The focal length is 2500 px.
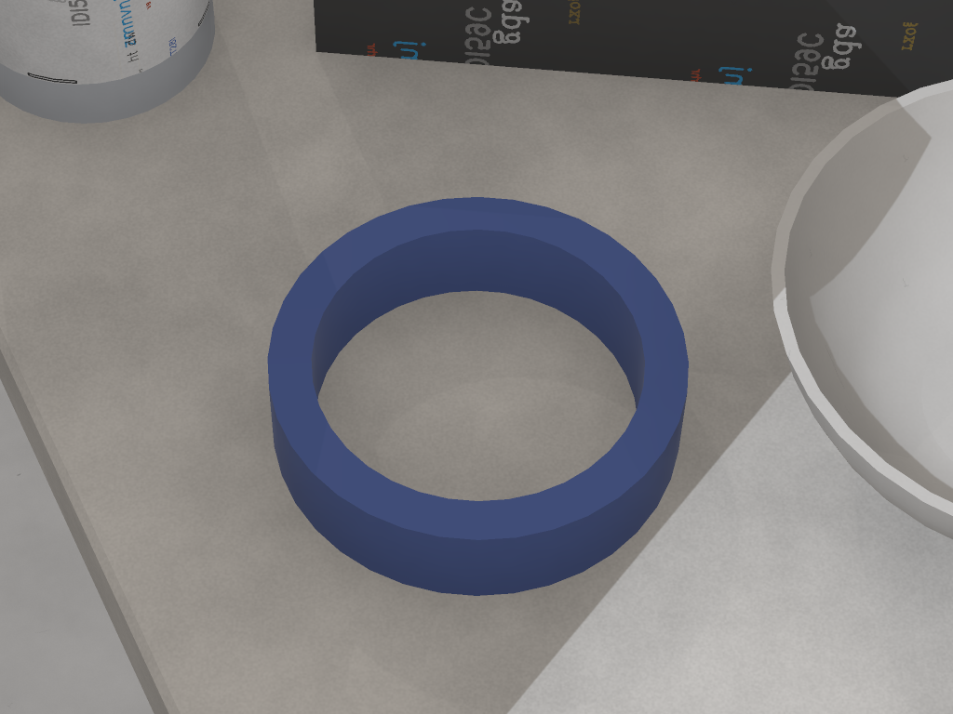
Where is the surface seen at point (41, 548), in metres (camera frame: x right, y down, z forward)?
(-0.284, 0.125, 1.632)

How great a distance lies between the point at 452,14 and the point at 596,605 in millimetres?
167

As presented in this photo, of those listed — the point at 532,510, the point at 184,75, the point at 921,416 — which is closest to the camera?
the point at 532,510

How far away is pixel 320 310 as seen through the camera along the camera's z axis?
57.7 cm

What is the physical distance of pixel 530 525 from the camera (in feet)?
1.785

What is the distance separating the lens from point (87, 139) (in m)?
0.637

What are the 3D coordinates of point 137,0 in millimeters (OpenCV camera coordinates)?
(-83, -87, 611)

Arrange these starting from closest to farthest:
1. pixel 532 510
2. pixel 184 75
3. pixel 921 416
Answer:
pixel 532 510, pixel 921 416, pixel 184 75

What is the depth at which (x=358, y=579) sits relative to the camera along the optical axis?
1.848ft

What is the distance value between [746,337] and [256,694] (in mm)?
150

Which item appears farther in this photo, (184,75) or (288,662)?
(184,75)

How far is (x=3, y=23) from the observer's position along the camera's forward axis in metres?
0.617

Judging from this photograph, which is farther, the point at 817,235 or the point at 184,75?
the point at 184,75

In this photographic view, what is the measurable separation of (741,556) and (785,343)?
0.054 m

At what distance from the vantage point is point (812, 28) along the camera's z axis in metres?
0.631

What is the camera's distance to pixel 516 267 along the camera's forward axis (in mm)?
601

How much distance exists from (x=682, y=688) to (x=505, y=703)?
39mm

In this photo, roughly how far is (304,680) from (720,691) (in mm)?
91

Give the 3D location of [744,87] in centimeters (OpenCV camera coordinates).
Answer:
(7.0, -7.0, 65.1)

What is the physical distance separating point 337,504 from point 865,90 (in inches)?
7.58

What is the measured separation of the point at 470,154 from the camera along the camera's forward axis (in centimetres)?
63.7

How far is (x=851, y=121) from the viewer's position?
645mm
